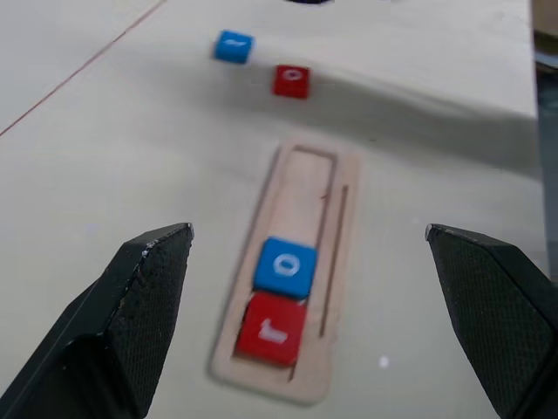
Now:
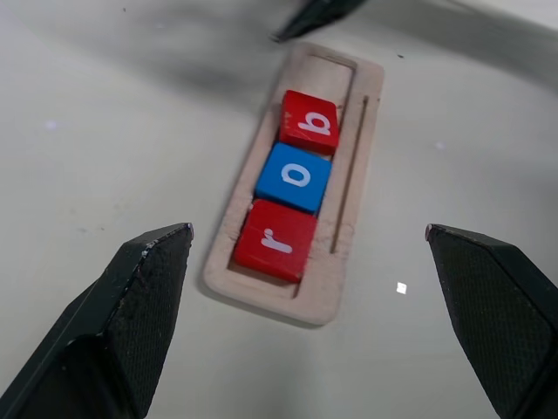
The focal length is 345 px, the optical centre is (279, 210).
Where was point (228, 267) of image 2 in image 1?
[232, 357]
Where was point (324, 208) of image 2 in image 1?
[313, 295]
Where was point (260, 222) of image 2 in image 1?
[258, 313]
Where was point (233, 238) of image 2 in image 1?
[236, 330]
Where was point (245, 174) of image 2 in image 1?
[243, 268]
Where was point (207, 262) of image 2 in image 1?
[214, 352]
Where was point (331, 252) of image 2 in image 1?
[321, 336]
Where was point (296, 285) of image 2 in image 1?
[291, 369]
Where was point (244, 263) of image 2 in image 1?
[246, 352]
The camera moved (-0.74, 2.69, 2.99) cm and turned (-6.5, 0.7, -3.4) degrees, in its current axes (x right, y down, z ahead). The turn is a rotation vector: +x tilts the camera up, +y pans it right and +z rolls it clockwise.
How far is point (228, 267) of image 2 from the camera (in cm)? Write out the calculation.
Same point in image 1: (232, 357)
Lens distortion: small
Without the rotation = (232, 357) rotated by (6.5, -0.7, 3.4) degrees = (222, 310)
Disparity in y = 310 − 267 = 43 px
Pixels from centre = 310 − 210 = 100 px
Depth = (focal length × move down − pixels from centre × move ahead) / disparity = (345 × 2.69 − 100 × 2.99) / 43 = (928.05 − 299) / 43 = 629.05 / 43 = 14.6 cm
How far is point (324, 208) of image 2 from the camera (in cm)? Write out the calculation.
Same point in image 1: (313, 295)
Lens distortion: small
Without the rotation = (313, 295) rotated by (6.5, -0.7, 3.4) degrees = (304, 256)
Disparity in y = 256 − 208 = 48 px
Pixels from centre = 256 − 210 = 46 px
Depth = (focal length × move down − pixels from centre × move ahead) / disparity = (345 × 2.69 − 46 × 2.99) / 48 = (928.05 − 137.54) / 48 = 790.51 / 48 = 16.5 cm
